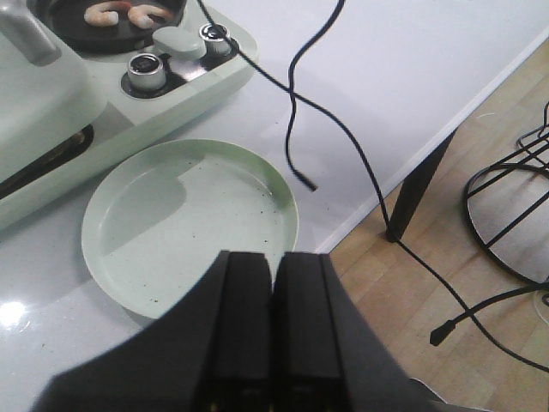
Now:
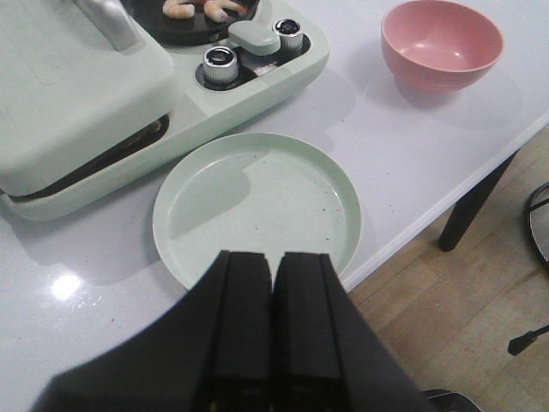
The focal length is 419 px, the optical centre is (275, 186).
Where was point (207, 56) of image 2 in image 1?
[131, 64]
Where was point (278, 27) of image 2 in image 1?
[205, 33]
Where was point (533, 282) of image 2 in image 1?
[475, 265]
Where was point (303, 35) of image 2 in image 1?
[231, 39]
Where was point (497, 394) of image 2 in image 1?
[449, 375]
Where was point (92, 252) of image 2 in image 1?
[17, 276]
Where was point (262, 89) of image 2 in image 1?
[193, 95]
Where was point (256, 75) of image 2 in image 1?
[184, 81]
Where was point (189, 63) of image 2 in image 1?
[113, 72]
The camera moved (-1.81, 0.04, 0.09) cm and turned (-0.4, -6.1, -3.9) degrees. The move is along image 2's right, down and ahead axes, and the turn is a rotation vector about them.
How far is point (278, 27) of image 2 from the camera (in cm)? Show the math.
In image 1: (205, 33)
Lens distortion: small
With the camera's turn undone = (205, 33) rotated by (0.4, 6.1, 3.9) degrees = (261, 28)
Shift in x = 261 − 278 = -17 px
Pixels from centre = 261 − 275 = -14 px
Depth = (focal length × move right − pixels from centre × move ahead) ÷ shift = (419 × (-1.81) − (-14) × 0.09) ÷ (-17) = (-758.39 − (-1.26)) ÷ (-17) = -757.13 ÷ (-17) = 44.5 cm
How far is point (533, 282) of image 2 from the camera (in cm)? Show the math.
In image 1: (475, 265)
Lens distortion: small
With the camera's turn undone = (475, 265) rotated by (0.4, 6.1, 3.9) degrees = (526, 282)
Shift in x = 526 − 533 = -7 px, too small to triangulate
Estimated depth ≈ 122.3 cm
